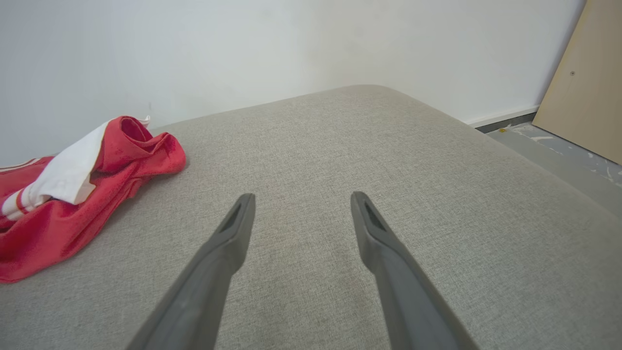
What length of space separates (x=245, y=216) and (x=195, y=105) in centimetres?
55.7

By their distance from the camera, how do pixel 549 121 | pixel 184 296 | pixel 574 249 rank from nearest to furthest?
pixel 184 296
pixel 574 249
pixel 549 121

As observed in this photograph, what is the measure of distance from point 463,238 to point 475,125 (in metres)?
0.807

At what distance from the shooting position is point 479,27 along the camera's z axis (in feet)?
2.042

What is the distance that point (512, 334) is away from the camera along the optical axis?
13.3 cm

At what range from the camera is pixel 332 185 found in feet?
0.744

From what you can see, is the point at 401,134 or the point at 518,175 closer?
the point at 518,175

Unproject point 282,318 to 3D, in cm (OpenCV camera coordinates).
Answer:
(-1.9, 7.9, 14.9)

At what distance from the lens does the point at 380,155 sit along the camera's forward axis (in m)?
0.258

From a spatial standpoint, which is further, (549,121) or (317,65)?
(549,121)

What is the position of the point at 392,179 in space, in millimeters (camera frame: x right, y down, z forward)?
(78, -13, 228)

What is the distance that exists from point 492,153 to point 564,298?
16.7 centimetres

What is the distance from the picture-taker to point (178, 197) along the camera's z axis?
0.228 meters

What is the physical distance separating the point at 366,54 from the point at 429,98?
257mm

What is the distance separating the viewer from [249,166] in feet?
0.843

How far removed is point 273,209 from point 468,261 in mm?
156

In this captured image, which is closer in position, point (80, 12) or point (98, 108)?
point (80, 12)

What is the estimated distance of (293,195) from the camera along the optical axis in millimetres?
221

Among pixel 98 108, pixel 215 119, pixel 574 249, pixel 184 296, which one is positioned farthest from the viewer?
pixel 98 108

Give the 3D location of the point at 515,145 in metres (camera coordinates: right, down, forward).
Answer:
(0.698, -0.165, 0.787)

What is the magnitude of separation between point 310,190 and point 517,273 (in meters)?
0.168

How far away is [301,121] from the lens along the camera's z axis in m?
0.337

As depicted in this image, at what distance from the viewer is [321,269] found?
0.556 feet
